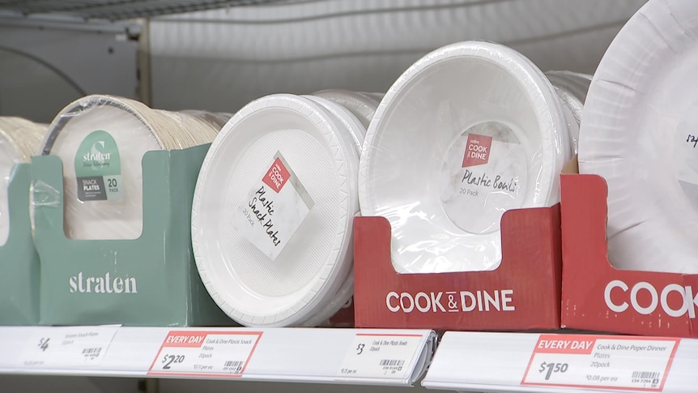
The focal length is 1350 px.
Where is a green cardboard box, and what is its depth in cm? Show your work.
Pixel: (125, 263)
Edges: (41, 263), (190, 245)
Apparent span = sqrt((190 - 41)**2 + (263 - 245)**2) = 150 px
Actual span ~ 14.8 cm
Depth = focal length * actual span / apparent span = 1350 * 14.8 / 150 = 133.2 cm
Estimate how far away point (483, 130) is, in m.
1.239
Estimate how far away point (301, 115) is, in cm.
128.9
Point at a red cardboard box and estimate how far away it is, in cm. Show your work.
Pixel: (464, 290)
Edges: (355, 290), (559, 274)
Apparent span = sqrt((559 - 355)**2 + (290 - 274)**2) = 205 px
Actual span ~ 17.2 cm
Depth = focal length * actual span / apparent span = 1350 * 17.2 / 205 = 113.3 cm
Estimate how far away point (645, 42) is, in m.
1.095
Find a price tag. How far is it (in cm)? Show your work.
Pixel: (601, 362)
Edges: (529, 362), (672, 359)
Apparent span = sqrt((672 - 529)**2 + (362 - 359)**2) = 143 px
Actual span ~ 11.0 cm
Depth = focal length * actual span / apparent span = 1350 * 11.0 / 143 = 103.8 cm
